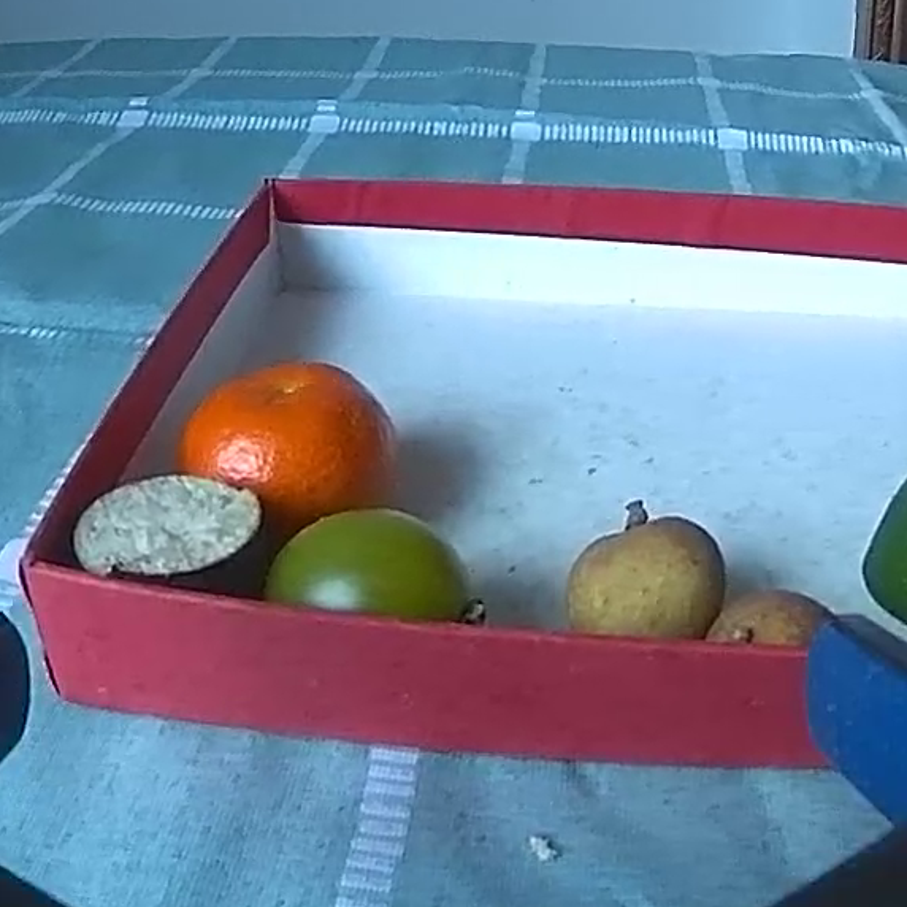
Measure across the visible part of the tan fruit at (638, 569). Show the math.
Actual span ~ 2.7 cm
Endpoints: (573, 565), (723, 575)
Span in the image = sqrt((723 - 573)**2 + (575 - 565)**2) = 150 px
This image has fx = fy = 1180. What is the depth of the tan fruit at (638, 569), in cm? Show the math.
Depth = focal length * actual span / span in the image = 1180 * 2.7 / 150 = 21.2 cm
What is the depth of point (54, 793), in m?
0.188
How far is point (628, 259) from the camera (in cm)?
34.3
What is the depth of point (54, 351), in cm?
32.9
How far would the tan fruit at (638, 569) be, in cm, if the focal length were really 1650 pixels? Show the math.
Depth = focal length * actual span / span in the image = 1650 * 2.7 / 150 = 29.7 cm
